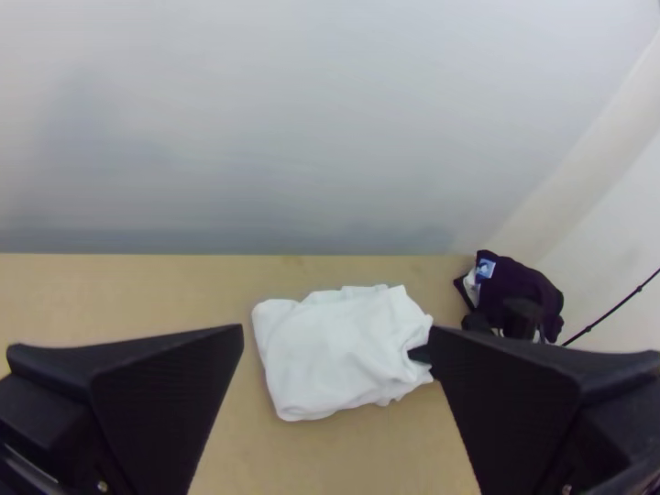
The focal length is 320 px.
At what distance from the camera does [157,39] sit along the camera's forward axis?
30.7 cm

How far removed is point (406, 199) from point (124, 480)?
789 mm

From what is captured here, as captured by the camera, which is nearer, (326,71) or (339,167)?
(326,71)

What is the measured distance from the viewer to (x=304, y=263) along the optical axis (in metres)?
0.578

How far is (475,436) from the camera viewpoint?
70mm

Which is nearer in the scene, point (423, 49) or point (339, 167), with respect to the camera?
point (423, 49)

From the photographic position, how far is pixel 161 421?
5.6 centimetres

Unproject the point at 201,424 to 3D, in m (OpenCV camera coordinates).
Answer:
(-0.036, 0.049, 0.073)

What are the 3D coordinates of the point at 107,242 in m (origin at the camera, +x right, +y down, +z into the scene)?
(-0.455, -0.013, 0.532)

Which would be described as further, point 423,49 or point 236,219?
point 236,219

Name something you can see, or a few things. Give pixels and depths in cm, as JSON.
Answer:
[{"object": "shirt", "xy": [339, 353], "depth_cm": 41.0}]

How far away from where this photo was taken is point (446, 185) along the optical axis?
2.566ft

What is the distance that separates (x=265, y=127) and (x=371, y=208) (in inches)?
14.00

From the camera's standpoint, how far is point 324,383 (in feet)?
1.264

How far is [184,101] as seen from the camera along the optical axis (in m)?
0.398

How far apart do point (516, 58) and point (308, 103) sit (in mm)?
458

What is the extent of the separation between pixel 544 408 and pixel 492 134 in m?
0.782

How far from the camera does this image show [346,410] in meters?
0.421
